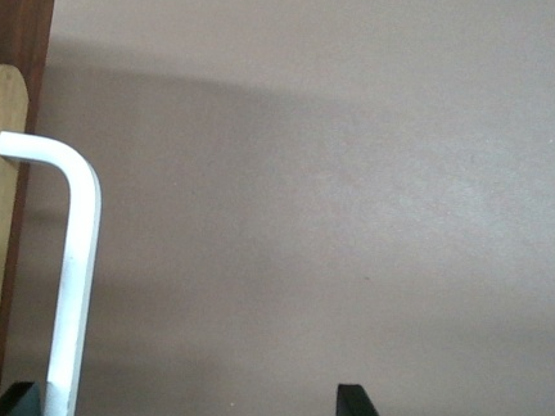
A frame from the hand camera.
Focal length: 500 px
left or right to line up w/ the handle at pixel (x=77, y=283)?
left
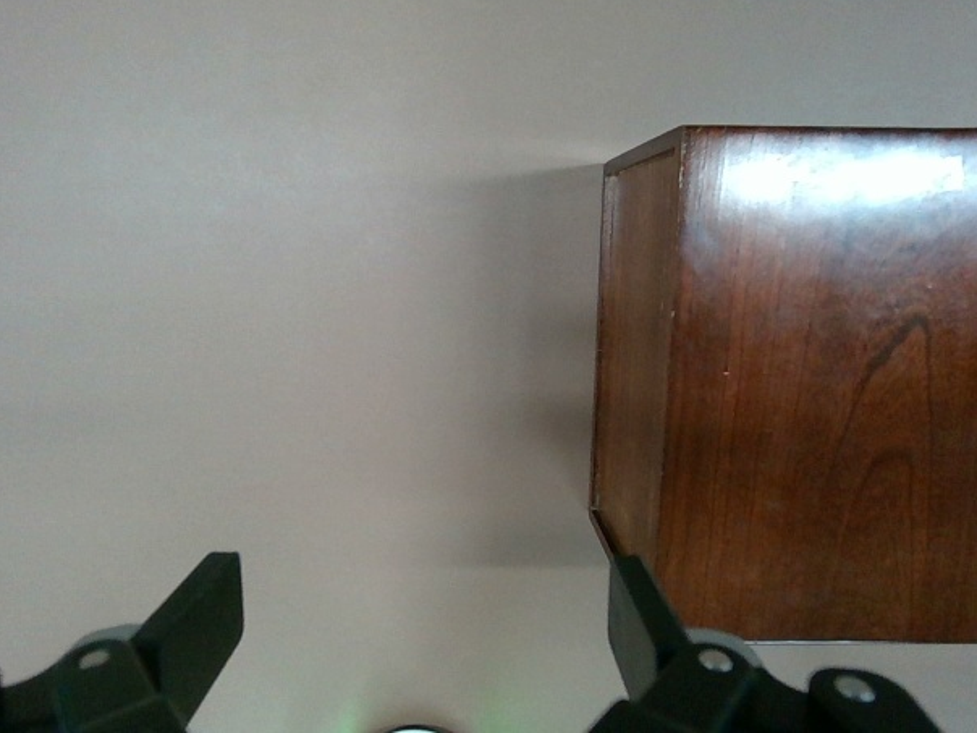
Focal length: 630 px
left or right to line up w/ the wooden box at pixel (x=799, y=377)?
right
